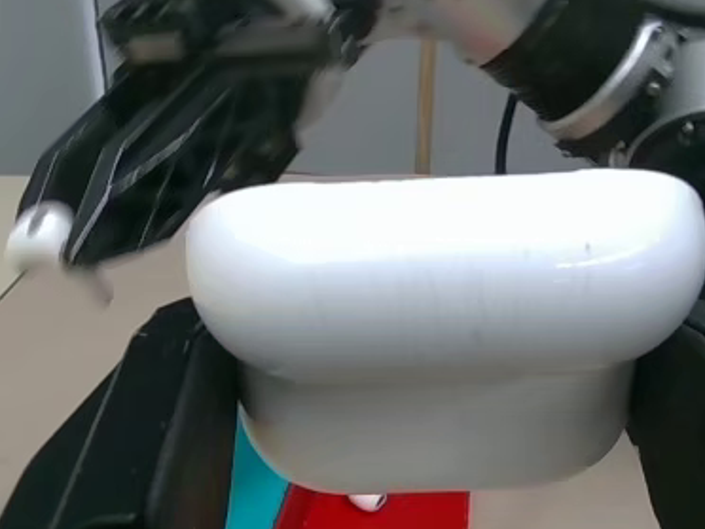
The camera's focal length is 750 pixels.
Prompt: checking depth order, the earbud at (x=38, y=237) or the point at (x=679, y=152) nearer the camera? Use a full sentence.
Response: Depth-wise, of the earbud at (x=38, y=237) and the point at (x=679, y=152), the nearer is the earbud at (x=38, y=237).

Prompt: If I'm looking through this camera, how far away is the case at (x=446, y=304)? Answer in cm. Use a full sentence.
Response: In this image, the depth of the case at (x=446, y=304) is roughly 7.3 cm.

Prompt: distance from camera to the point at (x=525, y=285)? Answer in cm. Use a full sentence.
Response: In this image, the depth of the point at (x=525, y=285) is roughly 7.3 cm.

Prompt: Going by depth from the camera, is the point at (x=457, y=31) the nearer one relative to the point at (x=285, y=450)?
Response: No

